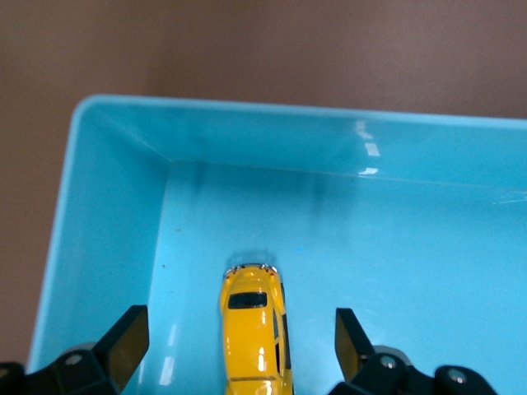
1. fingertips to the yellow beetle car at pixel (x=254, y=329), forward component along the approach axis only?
Still 4.2 centimeters.
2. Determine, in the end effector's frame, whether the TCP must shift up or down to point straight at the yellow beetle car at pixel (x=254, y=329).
It's down.
